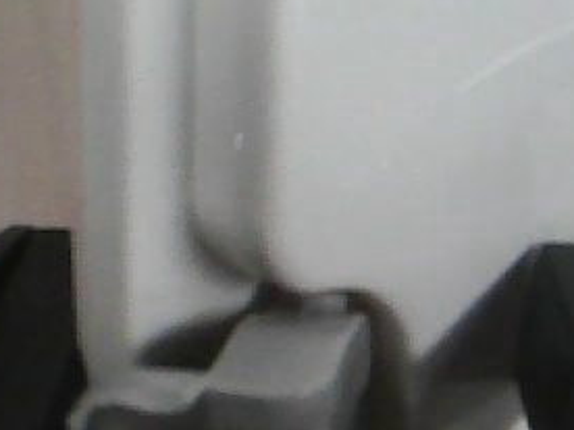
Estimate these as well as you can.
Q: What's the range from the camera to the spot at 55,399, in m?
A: 0.090 metres
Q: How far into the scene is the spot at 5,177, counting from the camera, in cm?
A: 11.8 centimetres
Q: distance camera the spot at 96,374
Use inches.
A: 3.8 inches
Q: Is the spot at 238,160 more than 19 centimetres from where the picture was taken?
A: no
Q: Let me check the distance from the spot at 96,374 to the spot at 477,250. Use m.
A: 0.039 metres
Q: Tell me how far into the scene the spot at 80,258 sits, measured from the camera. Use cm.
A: 9.7 centimetres
